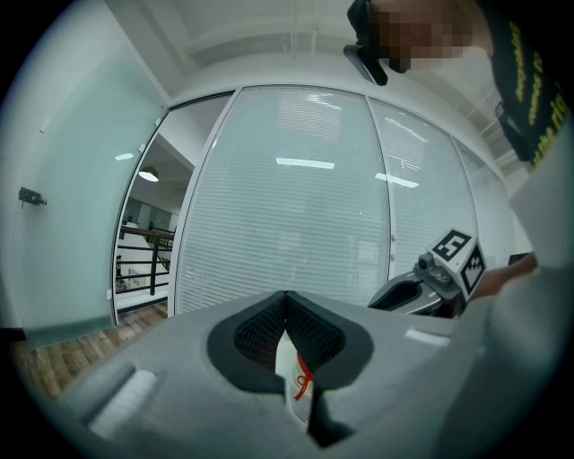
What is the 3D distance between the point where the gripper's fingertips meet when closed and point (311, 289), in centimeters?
50.7

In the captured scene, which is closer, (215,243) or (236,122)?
(215,243)

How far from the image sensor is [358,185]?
2.057ft

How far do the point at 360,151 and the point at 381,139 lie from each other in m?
0.223

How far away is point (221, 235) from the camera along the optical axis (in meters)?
0.614

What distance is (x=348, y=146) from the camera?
2.191 feet

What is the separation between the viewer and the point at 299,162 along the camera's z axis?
660mm

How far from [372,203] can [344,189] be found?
16.1cm

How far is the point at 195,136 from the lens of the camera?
1.404 metres

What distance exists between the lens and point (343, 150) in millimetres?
665

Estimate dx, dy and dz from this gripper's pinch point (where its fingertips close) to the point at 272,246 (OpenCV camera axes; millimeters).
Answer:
(-75, 38, 485)

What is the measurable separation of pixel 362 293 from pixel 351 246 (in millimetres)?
229

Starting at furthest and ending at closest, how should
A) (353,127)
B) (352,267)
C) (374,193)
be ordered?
(353,127)
(374,193)
(352,267)

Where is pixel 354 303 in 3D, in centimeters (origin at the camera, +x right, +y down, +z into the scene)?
(31.1, 35.6, 53.3)

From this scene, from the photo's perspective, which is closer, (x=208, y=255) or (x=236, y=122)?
(x=208, y=255)

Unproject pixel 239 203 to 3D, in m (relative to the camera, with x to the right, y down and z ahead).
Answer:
(-0.237, -0.116, 0.637)

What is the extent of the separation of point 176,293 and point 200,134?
191.5cm

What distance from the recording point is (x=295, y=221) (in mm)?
610

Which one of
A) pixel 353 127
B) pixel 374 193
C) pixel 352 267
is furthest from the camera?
pixel 353 127

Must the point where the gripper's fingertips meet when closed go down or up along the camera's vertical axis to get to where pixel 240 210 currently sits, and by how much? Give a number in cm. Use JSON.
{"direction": "up", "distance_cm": 13.3}

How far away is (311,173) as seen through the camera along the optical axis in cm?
64.7

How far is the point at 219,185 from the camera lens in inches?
26.01

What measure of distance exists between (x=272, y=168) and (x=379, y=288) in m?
0.798

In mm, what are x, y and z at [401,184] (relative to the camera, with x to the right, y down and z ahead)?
(651, -242, 614)

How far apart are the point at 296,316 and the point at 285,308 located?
0.048 feet

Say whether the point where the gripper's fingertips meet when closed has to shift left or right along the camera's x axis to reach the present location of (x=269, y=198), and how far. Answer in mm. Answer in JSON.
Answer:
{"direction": "left", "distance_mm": 93}
